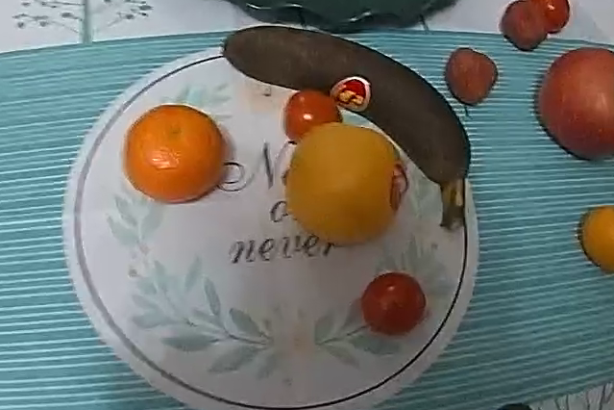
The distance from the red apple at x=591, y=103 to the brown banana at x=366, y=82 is 13 cm.
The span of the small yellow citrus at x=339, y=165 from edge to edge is 5 cm.
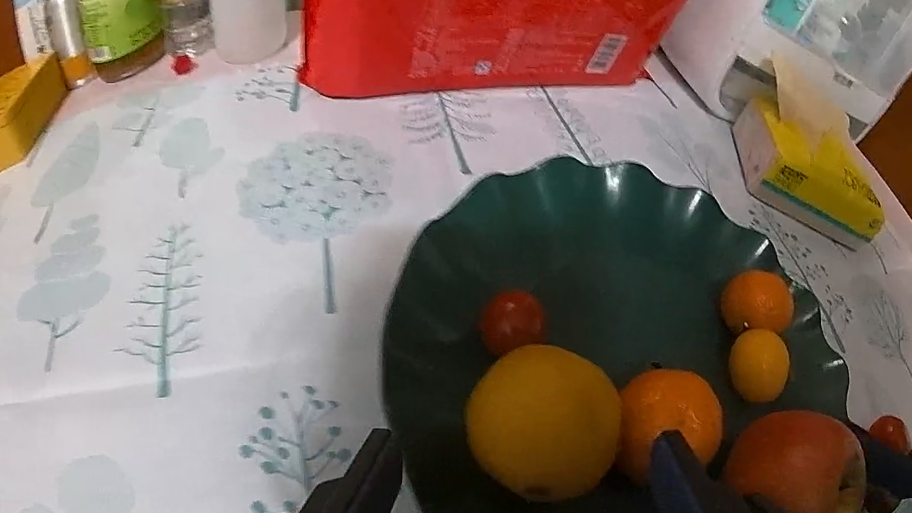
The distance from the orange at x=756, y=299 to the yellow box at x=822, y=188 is 18 cm.
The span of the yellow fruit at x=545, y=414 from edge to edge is 5 cm.
